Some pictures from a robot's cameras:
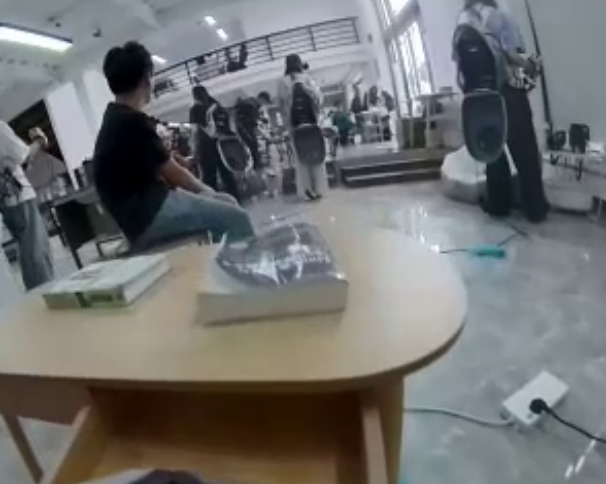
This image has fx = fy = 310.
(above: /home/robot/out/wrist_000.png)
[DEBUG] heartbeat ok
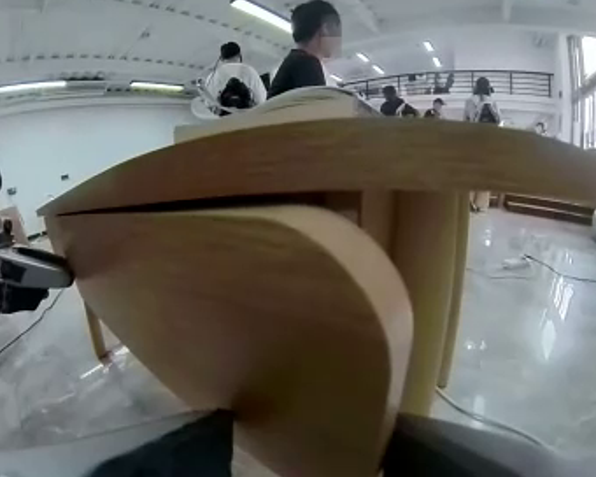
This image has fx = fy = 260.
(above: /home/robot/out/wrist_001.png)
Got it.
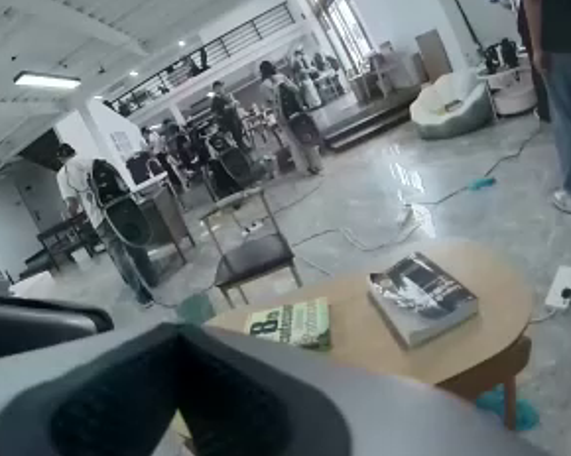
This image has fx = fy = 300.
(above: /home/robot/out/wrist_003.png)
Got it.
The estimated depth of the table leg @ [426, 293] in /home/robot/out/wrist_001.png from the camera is 10.9 centimeters.
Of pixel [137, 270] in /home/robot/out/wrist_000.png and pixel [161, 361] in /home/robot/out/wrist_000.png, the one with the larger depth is pixel [137, 270] in /home/robot/out/wrist_000.png.
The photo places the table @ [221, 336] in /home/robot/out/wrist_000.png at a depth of 34.9 centimeters.
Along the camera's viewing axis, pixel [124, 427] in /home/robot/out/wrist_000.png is 32.8 centimeters out.
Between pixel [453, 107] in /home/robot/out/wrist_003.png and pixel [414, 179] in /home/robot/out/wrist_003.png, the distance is 117.2 centimeters.
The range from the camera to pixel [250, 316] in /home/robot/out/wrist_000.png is 37.7 centimeters.
